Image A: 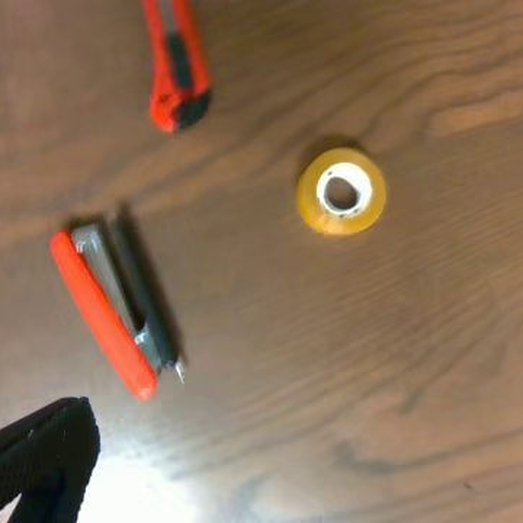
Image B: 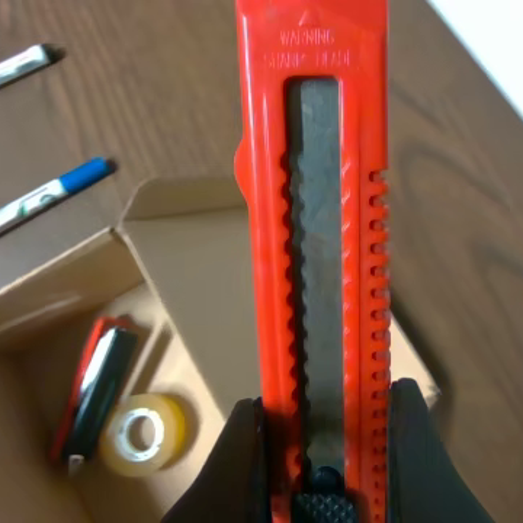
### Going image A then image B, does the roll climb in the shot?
no

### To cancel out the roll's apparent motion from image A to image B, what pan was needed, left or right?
left

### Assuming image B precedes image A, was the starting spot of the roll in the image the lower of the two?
yes

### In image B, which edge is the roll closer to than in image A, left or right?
left

